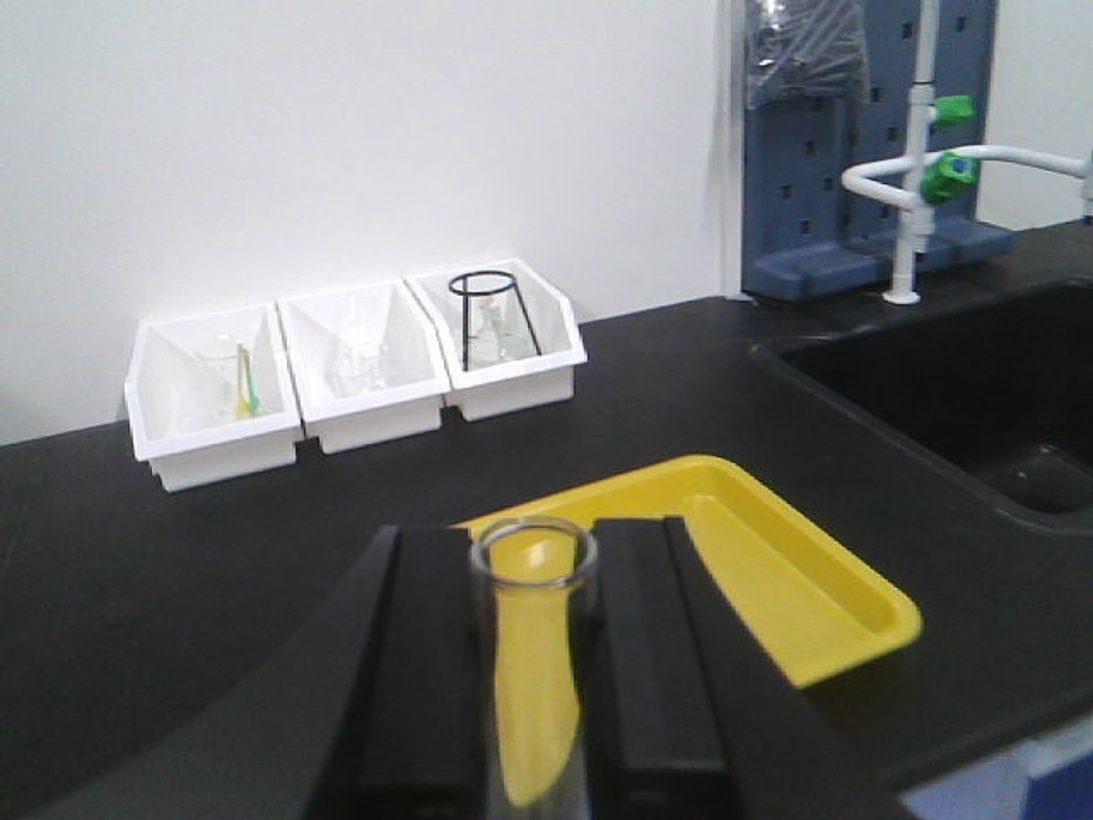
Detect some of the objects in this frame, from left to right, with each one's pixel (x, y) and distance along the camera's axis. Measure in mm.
- white plastic bin: [210, 397], 980 mm
- white plastic bin: [366, 363], 1069 mm
- black wire holder: [460, 286], 1004 mm
- white plastic bin: [518, 345], 1020 mm
- blue pegboard drying rack: [805, 236], 1223 mm
- clear plastic bag: [808, 48], 1043 mm
- yellow tray: [817, 609], 627 mm
- white lab faucet: [916, 229], 936 mm
- black sink: [999, 390], 1192 mm

